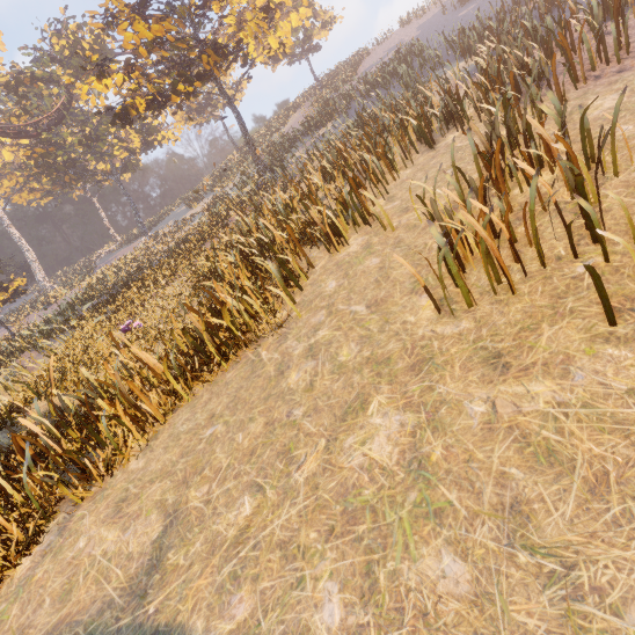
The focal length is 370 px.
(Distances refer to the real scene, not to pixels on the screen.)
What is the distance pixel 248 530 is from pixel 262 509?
0.21 m

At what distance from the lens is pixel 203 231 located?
21.2m

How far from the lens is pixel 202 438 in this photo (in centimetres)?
532

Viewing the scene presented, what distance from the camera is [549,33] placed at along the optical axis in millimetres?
10282

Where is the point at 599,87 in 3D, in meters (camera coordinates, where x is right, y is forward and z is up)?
(5.44, 7.12, 4.45)

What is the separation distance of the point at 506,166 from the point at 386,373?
14.1 ft

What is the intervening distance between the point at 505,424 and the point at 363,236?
559 centimetres

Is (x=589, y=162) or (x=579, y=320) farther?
(x=589, y=162)

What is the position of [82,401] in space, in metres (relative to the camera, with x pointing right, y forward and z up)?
(-4.77, 7.49, -1.70)

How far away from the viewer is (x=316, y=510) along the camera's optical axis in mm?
3394

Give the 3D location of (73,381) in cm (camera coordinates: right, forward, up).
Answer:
(-697, 1050, -182)

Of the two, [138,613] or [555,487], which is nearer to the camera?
[555,487]

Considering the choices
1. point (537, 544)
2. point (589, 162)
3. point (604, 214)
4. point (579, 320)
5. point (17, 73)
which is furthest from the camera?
point (17, 73)

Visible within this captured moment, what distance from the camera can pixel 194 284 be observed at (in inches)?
536

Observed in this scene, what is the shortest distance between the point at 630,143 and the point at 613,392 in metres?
4.37

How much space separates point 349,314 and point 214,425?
8.49 feet

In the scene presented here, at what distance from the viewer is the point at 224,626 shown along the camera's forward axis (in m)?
3.00

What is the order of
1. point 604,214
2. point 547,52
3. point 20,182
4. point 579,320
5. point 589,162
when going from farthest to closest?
1. point 20,182
2. point 547,52
3. point 589,162
4. point 604,214
5. point 579,320

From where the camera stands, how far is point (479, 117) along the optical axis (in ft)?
31.0

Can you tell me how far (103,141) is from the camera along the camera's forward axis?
35007mm

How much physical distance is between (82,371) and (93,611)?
5843 mm

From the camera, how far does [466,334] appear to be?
411 cm
